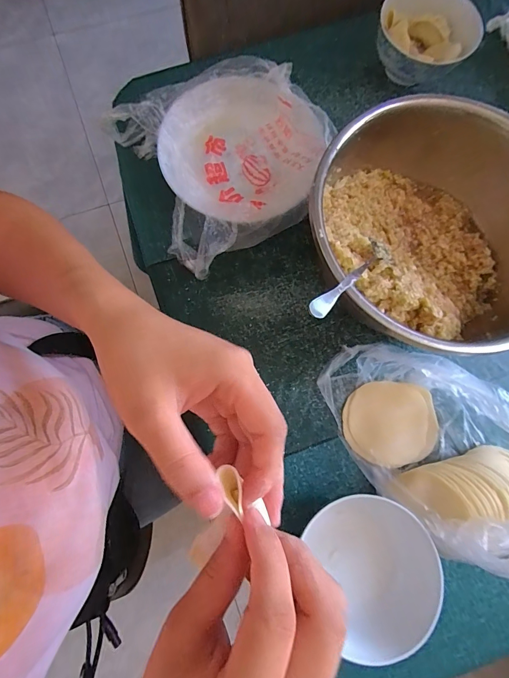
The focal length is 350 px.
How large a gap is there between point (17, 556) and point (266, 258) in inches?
13.96

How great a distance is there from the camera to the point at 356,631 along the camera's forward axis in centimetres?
31.2

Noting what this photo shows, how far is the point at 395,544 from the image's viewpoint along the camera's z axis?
334 mm

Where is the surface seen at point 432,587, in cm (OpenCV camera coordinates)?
(14.8, 20.8, 31.5)

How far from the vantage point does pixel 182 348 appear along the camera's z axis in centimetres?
16.9

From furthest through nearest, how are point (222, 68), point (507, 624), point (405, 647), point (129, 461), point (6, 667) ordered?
point (129, 461) > point (222, 68) > point (507, 624) > point (405, 647) > point (6, 667)

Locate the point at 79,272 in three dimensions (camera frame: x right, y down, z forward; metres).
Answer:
(-0.103, -0.040, 0.196)

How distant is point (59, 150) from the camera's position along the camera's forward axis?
123.1cm

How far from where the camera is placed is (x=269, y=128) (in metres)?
0.45

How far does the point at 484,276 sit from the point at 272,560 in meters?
0.40

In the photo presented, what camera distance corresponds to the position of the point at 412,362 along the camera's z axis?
36.7 cm

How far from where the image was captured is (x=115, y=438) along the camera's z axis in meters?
0.44

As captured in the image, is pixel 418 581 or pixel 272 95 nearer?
pixel 418 581

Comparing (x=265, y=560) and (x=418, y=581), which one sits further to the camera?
(x=418, y=581)

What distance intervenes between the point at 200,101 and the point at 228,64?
0.05 m

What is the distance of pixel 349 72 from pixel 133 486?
0.68m

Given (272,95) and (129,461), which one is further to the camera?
(129,461)

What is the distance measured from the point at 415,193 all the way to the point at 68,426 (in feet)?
1.47

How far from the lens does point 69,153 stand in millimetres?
1238

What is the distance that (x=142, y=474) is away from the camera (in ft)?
1.77

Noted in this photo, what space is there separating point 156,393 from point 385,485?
11.93 inches

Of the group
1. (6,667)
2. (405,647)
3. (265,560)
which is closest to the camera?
(265,560)

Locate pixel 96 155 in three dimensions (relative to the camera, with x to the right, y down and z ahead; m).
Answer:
(-0.594, -0.689, 1.242)
